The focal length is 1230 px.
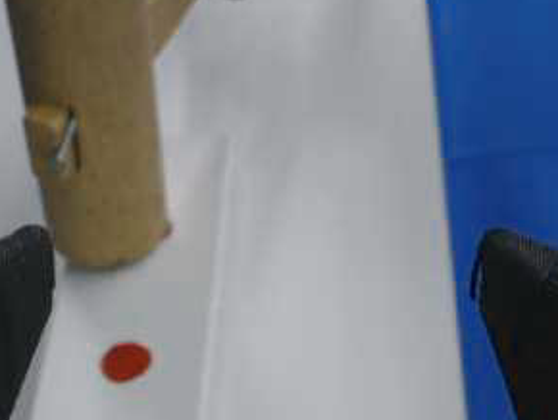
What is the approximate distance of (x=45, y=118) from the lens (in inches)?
13.98

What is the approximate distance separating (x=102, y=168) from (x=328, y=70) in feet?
0.532

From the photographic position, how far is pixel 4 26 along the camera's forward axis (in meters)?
0.556

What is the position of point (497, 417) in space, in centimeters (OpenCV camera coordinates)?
(6.9, 6.5, 38.9)

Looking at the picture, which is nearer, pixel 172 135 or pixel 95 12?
pixel 95 12

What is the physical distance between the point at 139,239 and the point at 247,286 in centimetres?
4.7

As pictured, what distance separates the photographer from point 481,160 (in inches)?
18.59

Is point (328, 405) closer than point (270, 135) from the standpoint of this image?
Yes

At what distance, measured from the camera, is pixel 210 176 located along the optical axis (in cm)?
44.7

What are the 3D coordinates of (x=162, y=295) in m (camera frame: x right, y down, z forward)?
(-0.039, 0.029, 0.408)

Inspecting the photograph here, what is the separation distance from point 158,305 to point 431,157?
130 mm

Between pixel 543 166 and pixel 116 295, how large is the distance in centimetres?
17.1

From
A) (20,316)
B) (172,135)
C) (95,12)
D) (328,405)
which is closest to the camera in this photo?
(20,316)

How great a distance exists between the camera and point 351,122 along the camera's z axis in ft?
1.606

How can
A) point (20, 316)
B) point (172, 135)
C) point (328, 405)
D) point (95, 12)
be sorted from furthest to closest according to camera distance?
1. point (172, 135)
2. point (328, 405)
3. point (95, 12)
4. point (20, 316)

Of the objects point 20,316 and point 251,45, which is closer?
point 20,316

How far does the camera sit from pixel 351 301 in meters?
0.424

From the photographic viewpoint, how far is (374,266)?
0.434 meters

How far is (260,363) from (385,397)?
4.4 centimetres

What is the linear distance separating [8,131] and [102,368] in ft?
0.500

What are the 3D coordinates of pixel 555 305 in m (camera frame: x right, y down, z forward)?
(0.029, 0.010, 0.131)

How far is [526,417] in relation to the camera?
5.70 inches

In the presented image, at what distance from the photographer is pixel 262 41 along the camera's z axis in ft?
1.747
